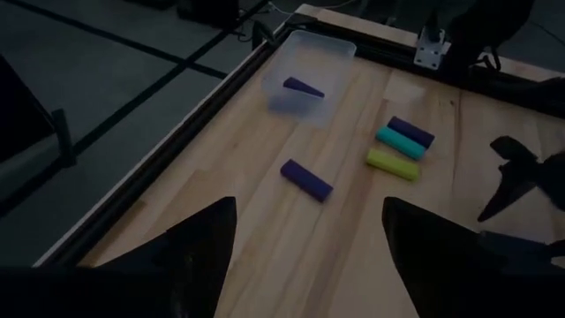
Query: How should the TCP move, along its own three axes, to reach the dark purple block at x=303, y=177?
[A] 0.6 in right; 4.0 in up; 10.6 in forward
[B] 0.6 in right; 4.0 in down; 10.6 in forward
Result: B
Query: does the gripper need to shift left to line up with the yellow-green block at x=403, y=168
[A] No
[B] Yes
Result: A
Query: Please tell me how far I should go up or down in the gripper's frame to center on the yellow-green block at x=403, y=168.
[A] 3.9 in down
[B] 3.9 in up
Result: A
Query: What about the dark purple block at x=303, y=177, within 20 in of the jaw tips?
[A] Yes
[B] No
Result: A
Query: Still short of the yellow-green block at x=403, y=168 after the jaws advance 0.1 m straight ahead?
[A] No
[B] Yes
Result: B
